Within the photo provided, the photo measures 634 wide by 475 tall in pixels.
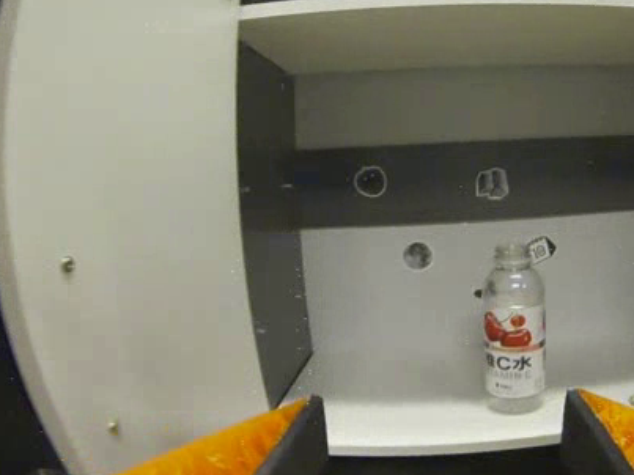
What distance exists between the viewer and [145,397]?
0.849ft

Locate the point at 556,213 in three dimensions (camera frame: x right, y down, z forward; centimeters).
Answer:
(32.2, -3.3, 62.5)

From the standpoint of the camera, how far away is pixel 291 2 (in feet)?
1.249

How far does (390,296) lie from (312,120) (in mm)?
291

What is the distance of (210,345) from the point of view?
1.153ft

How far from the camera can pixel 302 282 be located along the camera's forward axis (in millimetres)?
679

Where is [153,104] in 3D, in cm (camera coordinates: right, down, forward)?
(-10.0, -8.4, 27.8)

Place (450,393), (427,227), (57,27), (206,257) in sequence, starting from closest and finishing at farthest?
(57,27)
(206,257)
(450,393)
(427,227)

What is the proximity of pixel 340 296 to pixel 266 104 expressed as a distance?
0.313 metres

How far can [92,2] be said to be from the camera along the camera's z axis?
20.4 cm

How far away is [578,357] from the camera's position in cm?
57.2

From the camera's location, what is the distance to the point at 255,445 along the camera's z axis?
0.446 ft

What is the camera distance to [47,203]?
0.193m

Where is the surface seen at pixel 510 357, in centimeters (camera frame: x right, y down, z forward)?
(17.9, 13.7, 44.7)

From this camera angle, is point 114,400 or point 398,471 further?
point 398,471

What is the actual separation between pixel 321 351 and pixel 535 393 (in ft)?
1.068

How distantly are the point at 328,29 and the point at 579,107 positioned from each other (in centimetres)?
39.2

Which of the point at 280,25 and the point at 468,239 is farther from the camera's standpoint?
the point at 468,239

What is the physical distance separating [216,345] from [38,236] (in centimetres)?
19.6

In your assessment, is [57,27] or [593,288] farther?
[593,288]

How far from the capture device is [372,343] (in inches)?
27.31

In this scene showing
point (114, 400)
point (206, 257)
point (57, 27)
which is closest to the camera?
point (57, 27)

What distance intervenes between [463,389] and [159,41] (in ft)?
1.645
